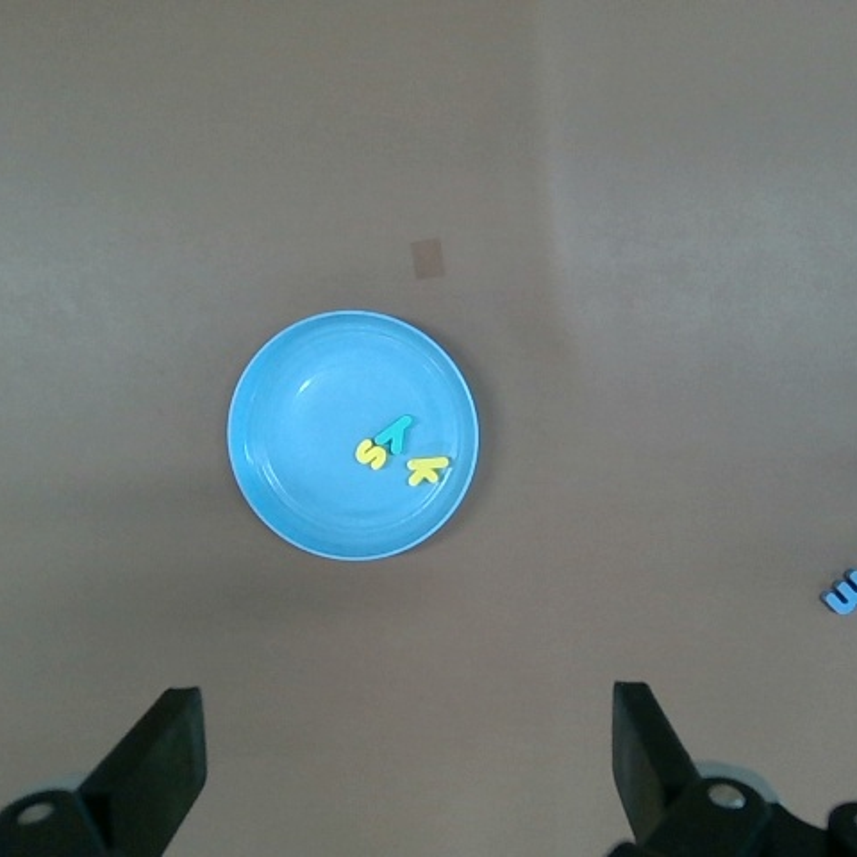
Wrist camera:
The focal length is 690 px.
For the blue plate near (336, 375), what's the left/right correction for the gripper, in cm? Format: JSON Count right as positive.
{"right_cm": -8.6}
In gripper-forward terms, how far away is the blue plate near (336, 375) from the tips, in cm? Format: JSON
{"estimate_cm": 39.9}
